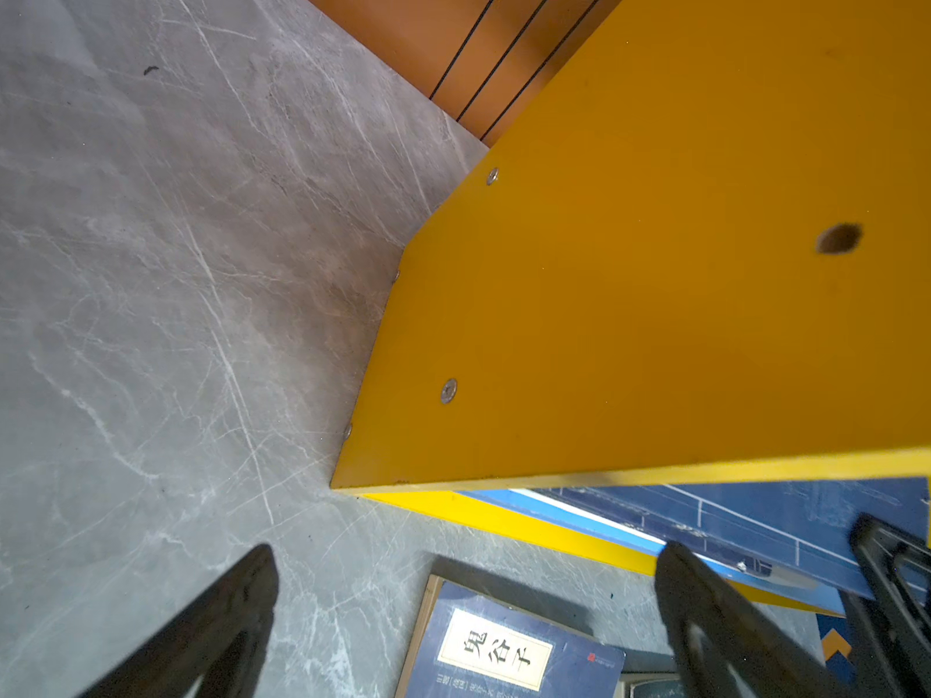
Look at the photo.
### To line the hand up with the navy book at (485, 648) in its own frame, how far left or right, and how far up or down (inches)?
0.5 in right / 8.4 in down

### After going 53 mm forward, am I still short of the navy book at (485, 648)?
Yes

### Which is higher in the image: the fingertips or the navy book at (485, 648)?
The fingertips

